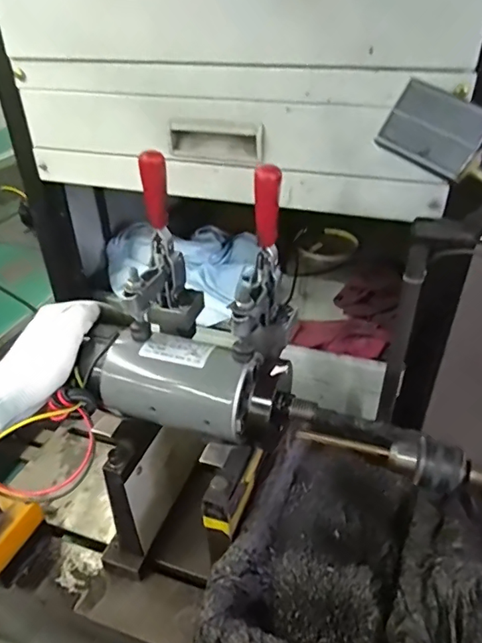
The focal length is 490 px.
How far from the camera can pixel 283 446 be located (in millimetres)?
512

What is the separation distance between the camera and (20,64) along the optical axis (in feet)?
1.854

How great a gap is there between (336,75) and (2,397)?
40.8cm

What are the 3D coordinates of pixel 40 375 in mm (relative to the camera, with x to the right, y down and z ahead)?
(-168, 46, 406)

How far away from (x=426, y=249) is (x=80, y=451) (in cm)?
48.7

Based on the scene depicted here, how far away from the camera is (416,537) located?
423mm

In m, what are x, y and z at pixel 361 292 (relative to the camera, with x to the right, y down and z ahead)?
(0.184, -0.044, 0.756)

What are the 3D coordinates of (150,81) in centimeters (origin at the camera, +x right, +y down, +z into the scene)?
(-9.6, -25.4, 53.1)

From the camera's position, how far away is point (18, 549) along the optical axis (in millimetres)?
500

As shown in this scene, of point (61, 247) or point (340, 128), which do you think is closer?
point (340, 128)

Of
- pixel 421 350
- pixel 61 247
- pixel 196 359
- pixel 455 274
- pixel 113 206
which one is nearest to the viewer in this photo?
pixel 196 359

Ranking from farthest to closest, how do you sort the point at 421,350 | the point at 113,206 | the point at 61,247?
the point at 113,206
the point at 61,247
the point at 421,350

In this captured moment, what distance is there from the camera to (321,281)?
819 millimetres

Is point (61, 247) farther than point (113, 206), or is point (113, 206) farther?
point (113, 206)

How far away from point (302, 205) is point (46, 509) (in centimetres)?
45.9

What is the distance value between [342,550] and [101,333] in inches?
12.01

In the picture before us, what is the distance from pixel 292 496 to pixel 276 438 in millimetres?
60

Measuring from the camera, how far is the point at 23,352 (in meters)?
0.417

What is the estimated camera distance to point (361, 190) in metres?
0.519

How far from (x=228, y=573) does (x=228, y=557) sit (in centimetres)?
1.5

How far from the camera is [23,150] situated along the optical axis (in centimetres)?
63.3

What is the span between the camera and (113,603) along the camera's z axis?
0.483 m

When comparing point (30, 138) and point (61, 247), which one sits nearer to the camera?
point (30, 138)
